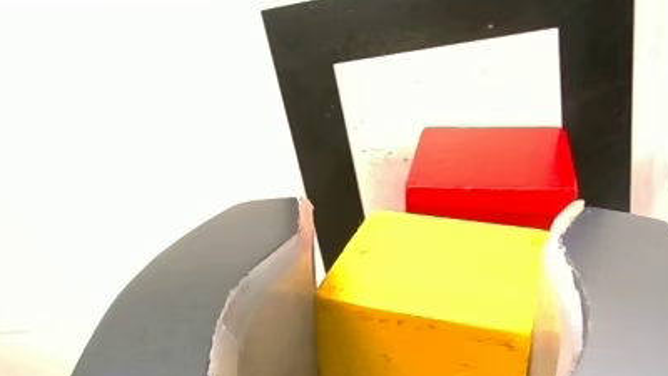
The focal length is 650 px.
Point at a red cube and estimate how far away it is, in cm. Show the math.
Pixel: (511, 177)
Endpoints: (408, 177), (575, 177)
Apparent span = 575 − 408 = 167 px
Actual span ≈ 4.0 cm
Distance = focal length × actual span ÷ apparent span = 650 × 4.0 ÷ 167 = 15.6 cm
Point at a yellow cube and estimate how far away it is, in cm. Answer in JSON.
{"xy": [426, 299], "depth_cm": 11.6}
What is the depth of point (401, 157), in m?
0.200
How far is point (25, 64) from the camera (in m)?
0.213
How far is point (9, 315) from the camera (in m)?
0.281
